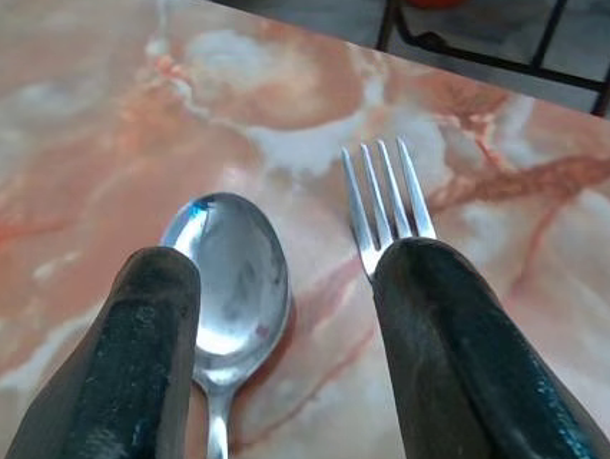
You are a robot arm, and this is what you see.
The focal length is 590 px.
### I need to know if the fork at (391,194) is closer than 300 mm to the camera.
Yep

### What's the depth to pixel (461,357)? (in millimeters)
72 mm

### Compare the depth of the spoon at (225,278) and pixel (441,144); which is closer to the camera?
The spoon at (225,278)

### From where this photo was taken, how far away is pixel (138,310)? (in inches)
3.0 in

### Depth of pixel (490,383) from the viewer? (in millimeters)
67 mm

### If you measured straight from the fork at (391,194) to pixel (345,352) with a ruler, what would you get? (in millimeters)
60 mm

